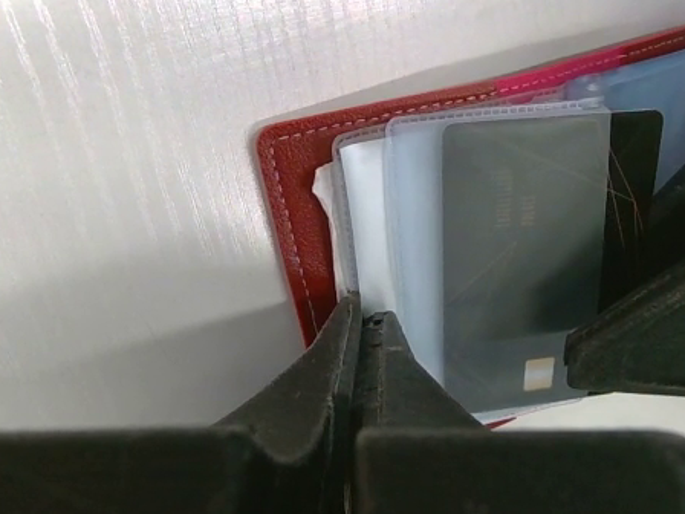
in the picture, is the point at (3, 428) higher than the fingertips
No.

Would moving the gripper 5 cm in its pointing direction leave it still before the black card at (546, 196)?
No.

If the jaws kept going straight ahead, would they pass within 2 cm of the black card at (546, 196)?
No.

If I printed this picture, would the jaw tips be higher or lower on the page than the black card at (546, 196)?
Lower.

